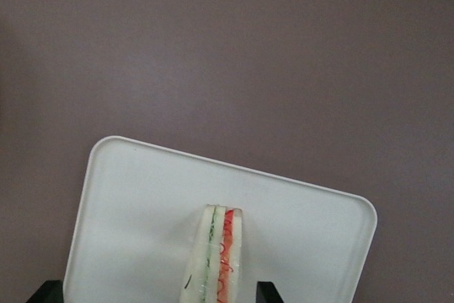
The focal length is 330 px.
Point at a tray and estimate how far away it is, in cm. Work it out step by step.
Position in the image: (308, 233)
Opposite edges: (76, 226), (353, 295)
Span in pixels = sqrt((353 - 76)^2 + (295 - 226)^2) = 285 px
True span ≈ 38.3 cm
Distance from the camera = focal length * true span / span in pixels = 330 * 38.3 / 285 = 44.3 cm
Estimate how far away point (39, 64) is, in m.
0.414
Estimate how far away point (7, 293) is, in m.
0.450
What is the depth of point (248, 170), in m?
0.419
